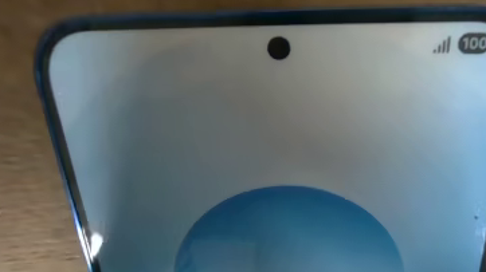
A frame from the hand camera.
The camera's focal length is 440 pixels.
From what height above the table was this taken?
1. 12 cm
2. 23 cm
1. 12 cm
